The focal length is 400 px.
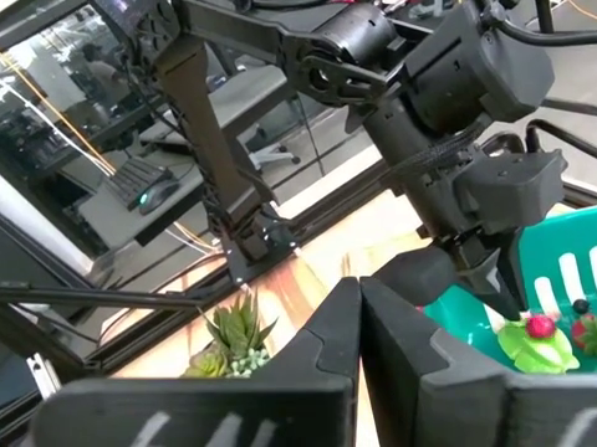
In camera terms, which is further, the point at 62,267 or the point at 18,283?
the point at 62,267

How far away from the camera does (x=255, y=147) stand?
11.956ft

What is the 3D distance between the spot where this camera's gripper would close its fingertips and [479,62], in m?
0.190

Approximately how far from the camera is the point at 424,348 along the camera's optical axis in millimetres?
65

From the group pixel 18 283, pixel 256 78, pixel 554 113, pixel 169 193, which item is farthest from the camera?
pixel 554 113

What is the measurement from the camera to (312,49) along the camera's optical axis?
0.288 metres

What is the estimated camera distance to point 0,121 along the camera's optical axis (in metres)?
3.207

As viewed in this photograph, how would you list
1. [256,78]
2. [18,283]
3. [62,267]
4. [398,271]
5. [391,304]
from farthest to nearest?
[62,267]
[256,78]
[18,283]
[398,271]
[391,304]

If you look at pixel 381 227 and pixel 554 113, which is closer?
pixel 381 227

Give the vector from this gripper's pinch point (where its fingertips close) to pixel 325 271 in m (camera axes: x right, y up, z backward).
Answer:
(0.025, -0.055, -0.508)

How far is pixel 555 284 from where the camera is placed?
376mm

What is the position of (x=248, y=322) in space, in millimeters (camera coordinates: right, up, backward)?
(-57, -114, -470)

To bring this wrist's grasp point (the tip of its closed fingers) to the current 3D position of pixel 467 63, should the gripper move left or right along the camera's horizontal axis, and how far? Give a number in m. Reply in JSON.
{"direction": "right", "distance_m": 0.084}

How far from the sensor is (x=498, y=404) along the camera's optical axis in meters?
0.037

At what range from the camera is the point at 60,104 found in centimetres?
337.2

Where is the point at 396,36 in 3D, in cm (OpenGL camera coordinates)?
(7.2, 13.8, -29.2)

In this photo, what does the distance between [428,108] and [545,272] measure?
8.68 inches

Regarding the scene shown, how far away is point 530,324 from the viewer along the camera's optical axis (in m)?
0.337

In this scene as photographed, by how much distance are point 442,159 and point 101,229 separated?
1.079 m

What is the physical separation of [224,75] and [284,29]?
1388 mm

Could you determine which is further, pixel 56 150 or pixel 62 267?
pixel 56 150

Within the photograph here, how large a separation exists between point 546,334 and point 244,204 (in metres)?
0.450

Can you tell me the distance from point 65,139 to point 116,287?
1.349 metres

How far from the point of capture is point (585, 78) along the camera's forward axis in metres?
2.166

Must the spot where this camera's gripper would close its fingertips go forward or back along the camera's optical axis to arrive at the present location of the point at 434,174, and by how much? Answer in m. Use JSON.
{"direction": "forward", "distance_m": 0.173}

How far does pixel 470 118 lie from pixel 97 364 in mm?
690

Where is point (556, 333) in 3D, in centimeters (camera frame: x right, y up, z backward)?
(21.7, -9.3, -32.4)
